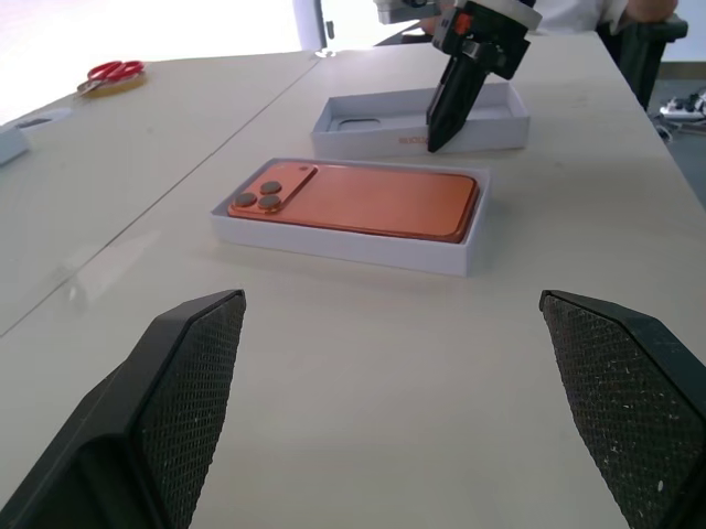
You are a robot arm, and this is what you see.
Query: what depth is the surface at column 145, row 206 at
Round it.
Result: Looking through the camera, the surface at column 145, row 206 is about 0.36 meters away.
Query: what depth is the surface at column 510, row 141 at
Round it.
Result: Looking through the camera, the surface at column 510, row 141 is about 0.36 meters away.
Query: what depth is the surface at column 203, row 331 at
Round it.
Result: Looking through the camera, the surface at column 203, row 331 is about 0.08 meters away.
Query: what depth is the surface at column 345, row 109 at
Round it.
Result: Looking through the camera, the surface at column 345, row 109 is about 0.45 meters away.
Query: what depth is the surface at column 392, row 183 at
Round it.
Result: Looking through the camera, the surface at column 392, row 183 is about 0.29 meters away.
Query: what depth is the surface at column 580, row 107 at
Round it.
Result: Looking through the camera, the surface at column 580, row 107 is about 0.41 meters away.
